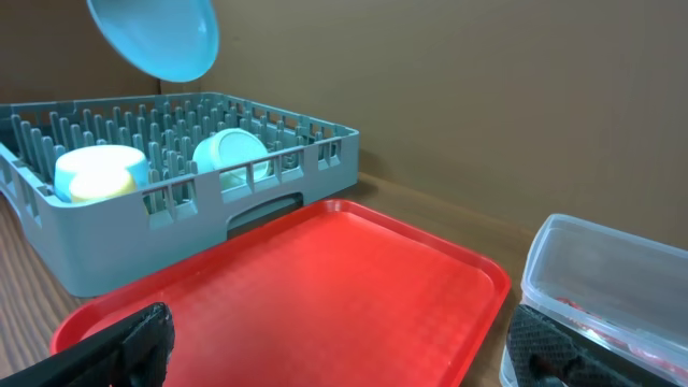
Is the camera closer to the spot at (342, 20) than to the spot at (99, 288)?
No.
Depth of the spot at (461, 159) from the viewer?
24.2 inches.
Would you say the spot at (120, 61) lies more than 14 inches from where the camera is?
Yes.
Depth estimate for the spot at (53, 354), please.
10.6 inches.
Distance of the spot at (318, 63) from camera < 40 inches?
Yes.
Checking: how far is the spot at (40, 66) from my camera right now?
29.4 inches.
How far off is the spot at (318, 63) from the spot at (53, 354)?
25.3 inches.
